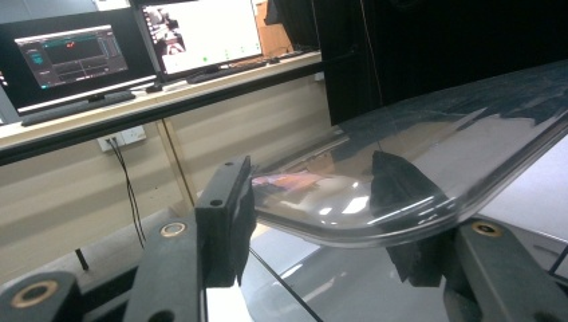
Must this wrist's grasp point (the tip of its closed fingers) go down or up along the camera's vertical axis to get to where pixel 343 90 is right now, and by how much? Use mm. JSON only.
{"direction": "up", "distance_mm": 338}

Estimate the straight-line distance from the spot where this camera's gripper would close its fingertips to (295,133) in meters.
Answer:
1.615

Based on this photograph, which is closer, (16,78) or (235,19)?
(16,78)

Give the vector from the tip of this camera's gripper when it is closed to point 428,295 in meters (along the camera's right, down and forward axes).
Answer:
(0.095, 0.090, 0.096)

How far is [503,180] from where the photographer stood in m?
0.083

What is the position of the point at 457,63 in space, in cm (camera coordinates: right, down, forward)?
(68.8, -38.8, 114.9)

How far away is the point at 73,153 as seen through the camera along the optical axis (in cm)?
109.1

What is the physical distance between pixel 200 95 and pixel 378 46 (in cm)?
81.6

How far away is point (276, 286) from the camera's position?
24.5 centimetres

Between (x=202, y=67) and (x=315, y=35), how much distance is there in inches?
27.64

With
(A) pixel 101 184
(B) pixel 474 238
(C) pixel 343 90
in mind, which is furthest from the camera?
(C) pixel 343 90

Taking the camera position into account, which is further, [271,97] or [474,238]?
[271,97]

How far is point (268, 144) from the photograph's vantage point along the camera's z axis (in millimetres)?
1635

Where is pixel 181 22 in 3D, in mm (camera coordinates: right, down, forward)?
(-535, -723, 1505)

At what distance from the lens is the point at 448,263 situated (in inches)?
2.90

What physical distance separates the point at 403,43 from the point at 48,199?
5.182 feet

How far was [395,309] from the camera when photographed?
0.674 feet

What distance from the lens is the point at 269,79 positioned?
112.1cm

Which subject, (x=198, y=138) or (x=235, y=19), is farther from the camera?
(x=235, y=19)

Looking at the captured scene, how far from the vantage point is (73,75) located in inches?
52.51

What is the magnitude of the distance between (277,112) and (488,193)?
156.2 cm

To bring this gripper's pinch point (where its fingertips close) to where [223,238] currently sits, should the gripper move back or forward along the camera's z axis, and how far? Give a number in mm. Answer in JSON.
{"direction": "back", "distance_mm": 39}

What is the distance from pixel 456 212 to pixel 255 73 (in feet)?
4.286

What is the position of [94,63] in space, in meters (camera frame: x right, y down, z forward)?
(-0.899, -0.461, 1.365)

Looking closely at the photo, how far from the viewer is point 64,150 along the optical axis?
107.5 centimetres

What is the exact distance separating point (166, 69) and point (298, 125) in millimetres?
775

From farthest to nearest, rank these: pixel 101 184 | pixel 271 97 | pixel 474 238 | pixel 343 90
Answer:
pixel 271 97 > pixel 343 90 > pixel 101 184 > pixel 474 238
